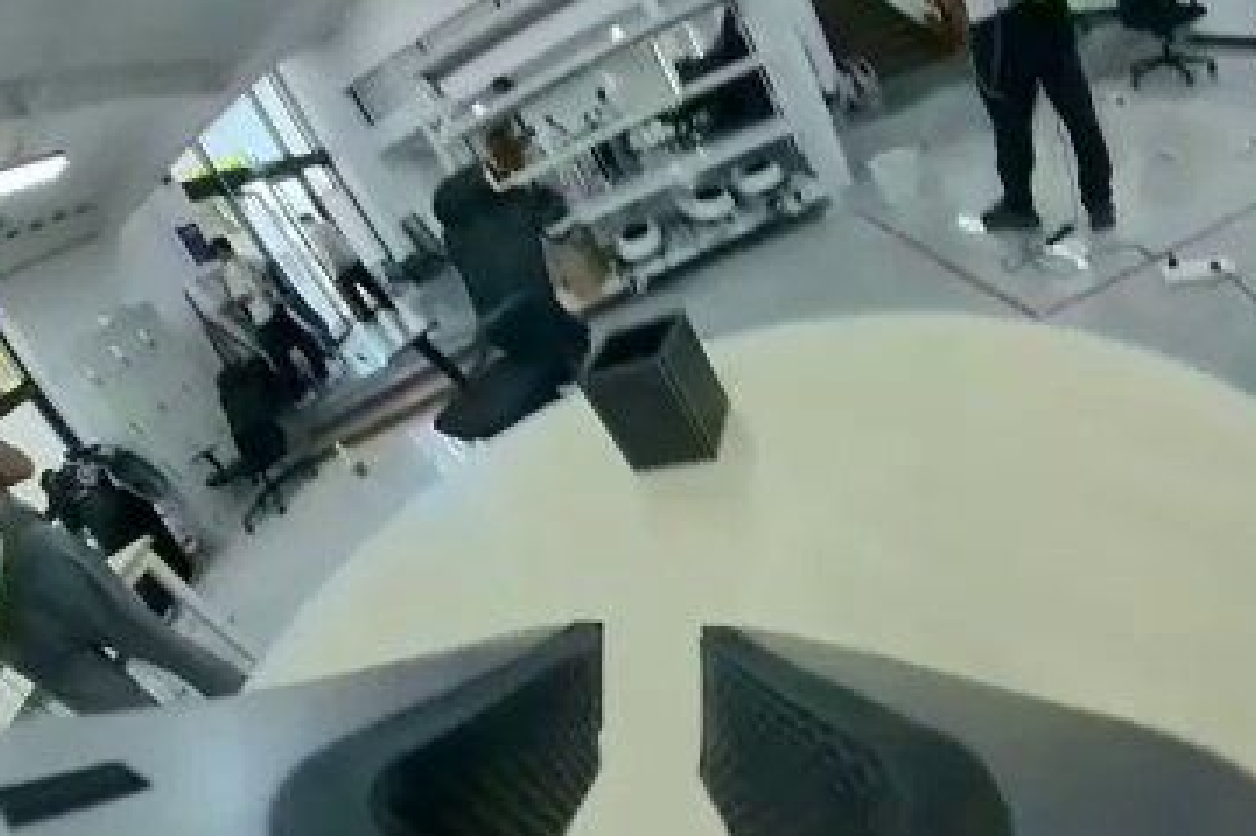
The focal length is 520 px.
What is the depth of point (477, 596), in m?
0.466
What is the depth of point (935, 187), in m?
2.690
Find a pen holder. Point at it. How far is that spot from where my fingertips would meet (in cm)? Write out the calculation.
Where the fingertips would meet: pixel (604, 614), depth ≈ 10.7 cm
Pen holder: pixel (655, 393), depth ≈ 45.0 cm
Forward = object depth - fingertip depth = 45.0 - 10.7 = 34.3 cm
Right of the fingertips ≈ 2.3 cm
Down from the fingertips ≈ -3.0 cm
Total distance = √(forward² + right² + down²) = √(34.3² + 2.3² + (-3.0)²) = 34.5 cm
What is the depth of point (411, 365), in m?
3.491
